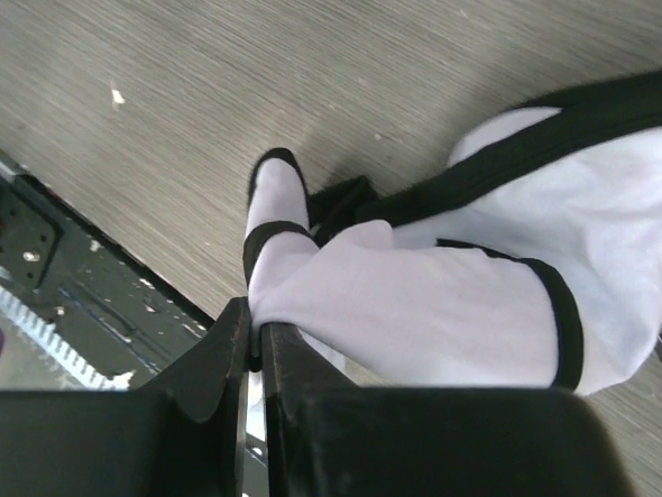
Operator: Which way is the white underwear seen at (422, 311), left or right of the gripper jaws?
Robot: right
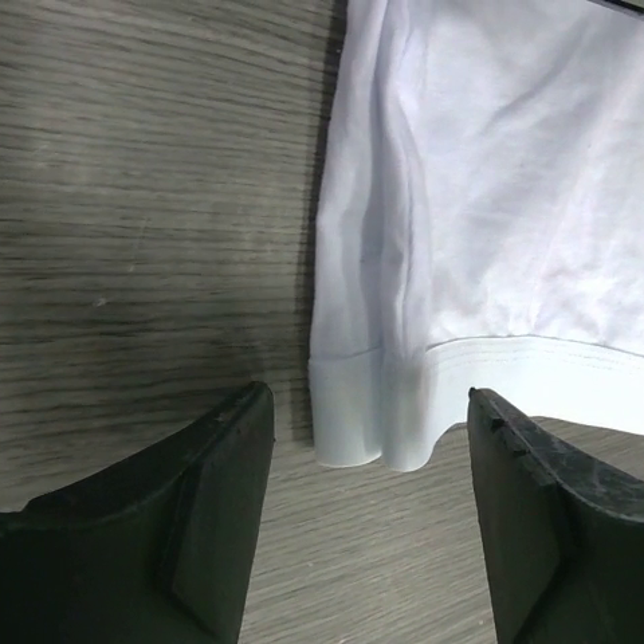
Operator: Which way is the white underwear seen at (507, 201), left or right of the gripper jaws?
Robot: right
